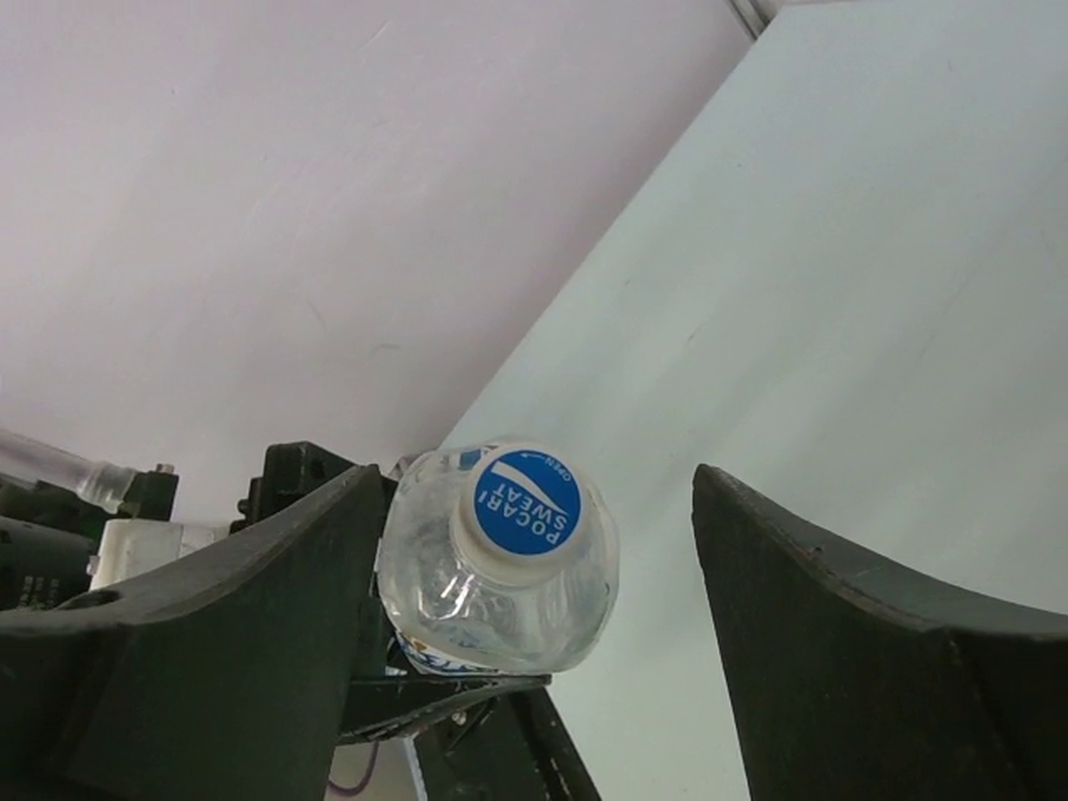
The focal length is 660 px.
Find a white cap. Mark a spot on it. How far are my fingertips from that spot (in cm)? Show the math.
Where the fingertips would meet: pixel (536, 478), depth ≈ 14.9 cm
White cap: pixel (521, 513), depth ≈ 16.4 cm
Forward = object depth - fingertip depth = 16.4 - 14.9 = 1.5 cm
Right of the fingertips ≈ -0.4 cm
Down from the fingertips ≈ 1.0 cm
Total distance = √(forward² + right² + down²) = √(1.5² + (-0.4)² + 1.0²) = 1.8 cm
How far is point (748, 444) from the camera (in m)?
0.52
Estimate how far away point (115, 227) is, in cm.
65.6
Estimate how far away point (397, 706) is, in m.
0.26
